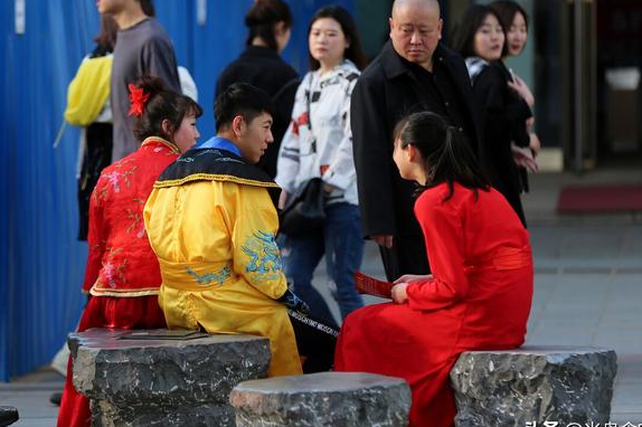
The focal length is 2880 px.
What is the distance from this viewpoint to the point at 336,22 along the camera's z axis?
1376 cm

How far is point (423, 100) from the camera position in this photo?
11868mm

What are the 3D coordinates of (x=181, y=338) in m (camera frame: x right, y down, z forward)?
(-0.50, 0.45, 10.37)

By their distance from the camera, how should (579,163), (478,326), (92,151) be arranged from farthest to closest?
(579,163) → (92,151) → (478,326)

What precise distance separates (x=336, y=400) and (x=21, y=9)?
5791mm

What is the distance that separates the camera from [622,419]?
1195cm

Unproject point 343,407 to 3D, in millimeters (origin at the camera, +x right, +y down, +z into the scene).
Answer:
(73, 615, 9138)

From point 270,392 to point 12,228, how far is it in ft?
18.1

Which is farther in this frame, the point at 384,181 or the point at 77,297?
the point at 77,297

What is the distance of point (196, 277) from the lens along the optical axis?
1052 centimetres

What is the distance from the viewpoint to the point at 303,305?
10806mm

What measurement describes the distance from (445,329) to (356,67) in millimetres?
3812

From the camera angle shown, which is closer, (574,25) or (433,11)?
(433,11)

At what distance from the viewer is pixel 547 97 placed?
30200mm

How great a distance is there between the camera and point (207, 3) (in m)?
20.0

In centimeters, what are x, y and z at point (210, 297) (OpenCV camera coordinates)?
(-40, 31, 1051)

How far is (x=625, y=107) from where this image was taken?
36396mm

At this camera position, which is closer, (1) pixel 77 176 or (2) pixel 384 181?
(2) pixel 384 181

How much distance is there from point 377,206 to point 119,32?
7.55 ft

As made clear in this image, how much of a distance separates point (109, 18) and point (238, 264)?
3704 millimetres

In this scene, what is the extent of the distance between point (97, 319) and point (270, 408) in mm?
2421

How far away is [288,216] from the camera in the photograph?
1355cm

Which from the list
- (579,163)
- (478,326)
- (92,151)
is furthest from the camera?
(579,163)
